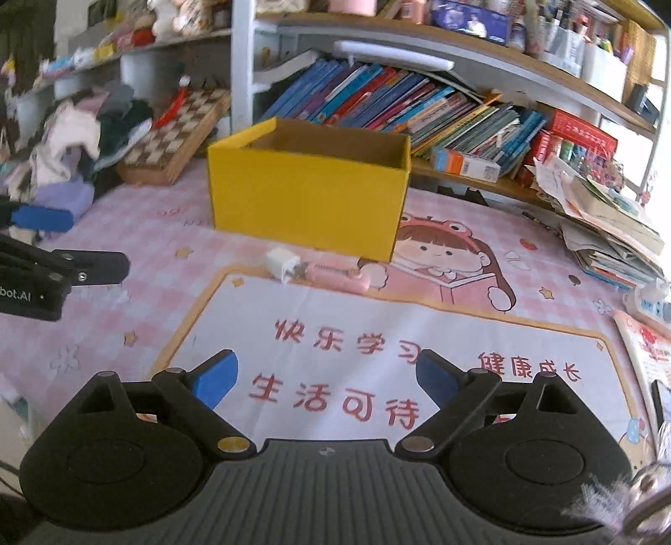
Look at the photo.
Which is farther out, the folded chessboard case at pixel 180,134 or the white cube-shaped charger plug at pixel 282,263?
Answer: The folded chessboard case
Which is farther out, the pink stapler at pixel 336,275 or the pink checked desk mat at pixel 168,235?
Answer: The pink checked desk mat
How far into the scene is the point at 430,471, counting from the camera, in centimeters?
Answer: 4.7 cm
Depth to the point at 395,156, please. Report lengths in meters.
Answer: 0.488 m
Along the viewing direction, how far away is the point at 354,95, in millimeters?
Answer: 583 mm
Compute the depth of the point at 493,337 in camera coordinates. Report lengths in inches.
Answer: 11.5 in
